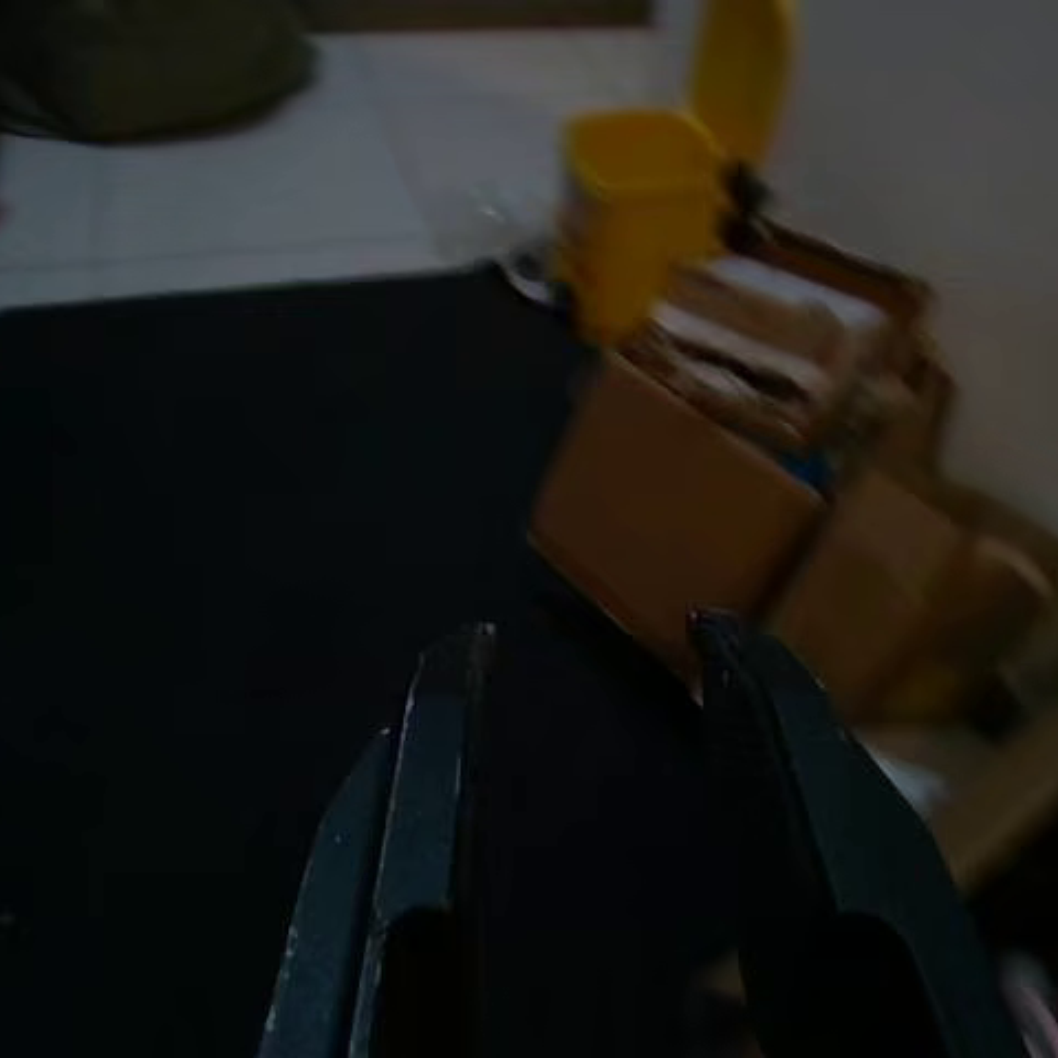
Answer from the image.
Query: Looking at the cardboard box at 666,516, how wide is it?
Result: Something like 9.5 in.
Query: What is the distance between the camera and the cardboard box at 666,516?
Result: Around 32.9 in.
